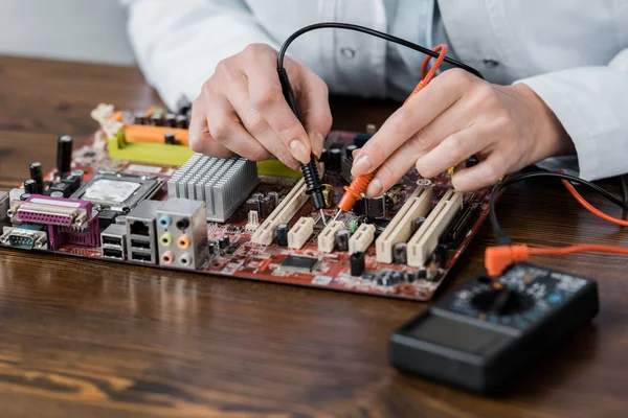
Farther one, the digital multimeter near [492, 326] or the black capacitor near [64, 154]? the black capacitor
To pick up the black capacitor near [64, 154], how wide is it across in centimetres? 0.9 cm
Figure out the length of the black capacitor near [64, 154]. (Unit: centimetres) 2.4 cm
